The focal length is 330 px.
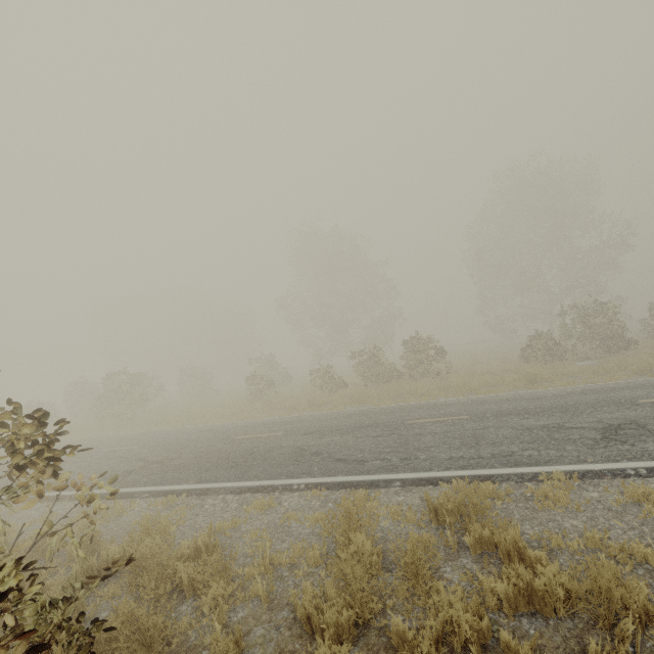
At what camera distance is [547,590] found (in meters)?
3.17

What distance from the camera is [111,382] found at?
70.8ft

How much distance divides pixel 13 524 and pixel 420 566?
8.51 metres

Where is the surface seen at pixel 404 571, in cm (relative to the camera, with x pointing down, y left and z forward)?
(284, -90, 379)

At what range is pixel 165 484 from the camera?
7.90 m

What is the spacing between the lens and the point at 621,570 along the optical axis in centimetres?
346

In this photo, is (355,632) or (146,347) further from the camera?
(146,347)

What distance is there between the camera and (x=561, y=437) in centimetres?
684

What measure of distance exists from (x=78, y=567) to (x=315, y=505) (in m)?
3.57

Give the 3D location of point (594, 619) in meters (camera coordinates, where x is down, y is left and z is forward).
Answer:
(2.62, -2.39, 2.93)

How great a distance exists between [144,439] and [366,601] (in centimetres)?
1309

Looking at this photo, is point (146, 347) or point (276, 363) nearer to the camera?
point (276, 363)

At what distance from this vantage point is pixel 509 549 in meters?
3.73

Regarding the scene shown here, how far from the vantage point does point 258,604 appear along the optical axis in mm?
3793

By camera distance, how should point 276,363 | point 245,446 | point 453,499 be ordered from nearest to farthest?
point 453,499 → point 245,446 → point 276,363

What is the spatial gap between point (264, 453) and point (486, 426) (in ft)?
19.3

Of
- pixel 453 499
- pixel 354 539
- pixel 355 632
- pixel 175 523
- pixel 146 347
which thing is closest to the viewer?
pixel 355 632

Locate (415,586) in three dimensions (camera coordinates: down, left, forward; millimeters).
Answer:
(2900, -989, 3660)

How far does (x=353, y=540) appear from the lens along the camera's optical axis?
414cm

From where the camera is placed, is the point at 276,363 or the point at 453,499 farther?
the point at 276,363

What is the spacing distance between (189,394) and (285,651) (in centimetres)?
3073

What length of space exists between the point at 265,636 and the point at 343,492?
3.10 m
